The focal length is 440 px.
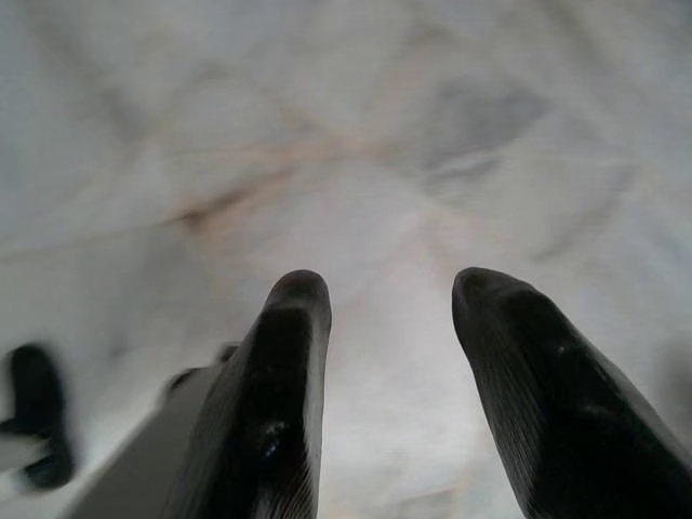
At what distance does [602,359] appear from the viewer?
0.206 feet

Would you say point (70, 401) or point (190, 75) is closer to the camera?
point (70, 401)

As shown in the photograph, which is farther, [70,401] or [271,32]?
[271,32]

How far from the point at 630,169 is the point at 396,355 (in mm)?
554

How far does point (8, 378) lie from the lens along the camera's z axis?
570mm

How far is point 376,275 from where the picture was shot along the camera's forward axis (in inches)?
25.59

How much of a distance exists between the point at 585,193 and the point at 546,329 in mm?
821

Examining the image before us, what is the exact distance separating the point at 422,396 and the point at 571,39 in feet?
2.262

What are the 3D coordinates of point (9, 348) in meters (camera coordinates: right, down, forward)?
(-0.454, 0.127, 0.581)

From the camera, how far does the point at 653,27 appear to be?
802mm

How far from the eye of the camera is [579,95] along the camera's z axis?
30.90 inches

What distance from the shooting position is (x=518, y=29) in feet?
2.583

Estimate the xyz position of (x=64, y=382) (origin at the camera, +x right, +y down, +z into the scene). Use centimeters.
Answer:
(-37.8, 17.1, 57.8)

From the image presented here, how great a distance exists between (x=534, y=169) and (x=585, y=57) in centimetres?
23.4

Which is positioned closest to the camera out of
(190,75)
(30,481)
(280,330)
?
(280,330)

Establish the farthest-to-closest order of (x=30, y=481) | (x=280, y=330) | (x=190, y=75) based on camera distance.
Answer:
(x=190, y=75) → (x=30, y=481) → (x=280, y=330)

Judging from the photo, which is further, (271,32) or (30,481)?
(271,32)

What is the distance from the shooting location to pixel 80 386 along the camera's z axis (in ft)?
1.901

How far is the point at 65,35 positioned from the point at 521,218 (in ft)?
2.768

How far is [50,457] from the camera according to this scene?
1.841 feet

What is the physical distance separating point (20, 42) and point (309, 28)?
49.2 cm

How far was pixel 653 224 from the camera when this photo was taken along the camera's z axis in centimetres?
78.2

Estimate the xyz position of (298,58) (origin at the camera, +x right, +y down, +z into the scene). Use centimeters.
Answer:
(-8.3, -33.5, 74.4)
